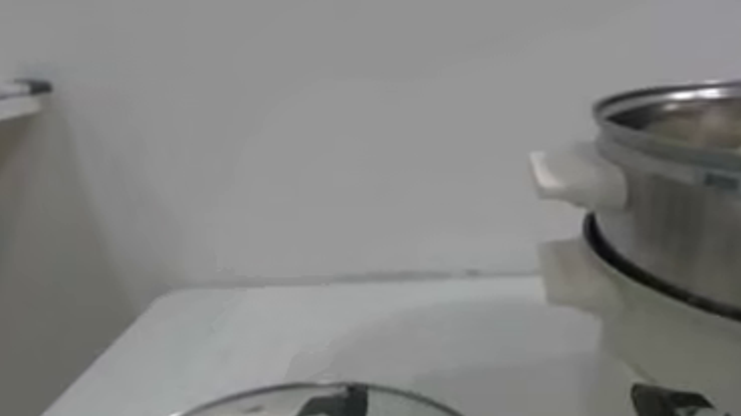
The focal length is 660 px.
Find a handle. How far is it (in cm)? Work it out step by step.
Position in the image: (579, 179)
Edge pixels: (533, 176), (623, 176)
Size in pixels = 623 - 533 = 90 px
Actual size ~ 4.6 cm
Distance from the camera = focal length * actual size / size in pixels = 660 * 4.6 / 90 = 33.7 cm
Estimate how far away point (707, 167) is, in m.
0.28
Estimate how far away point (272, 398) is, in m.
0.49
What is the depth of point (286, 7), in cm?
62.4
